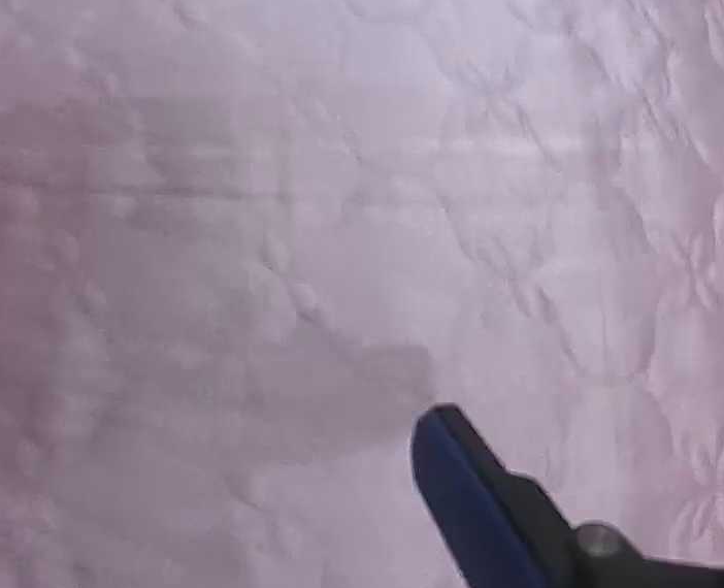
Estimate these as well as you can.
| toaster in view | NO |
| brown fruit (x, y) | can't see any brown fruit |
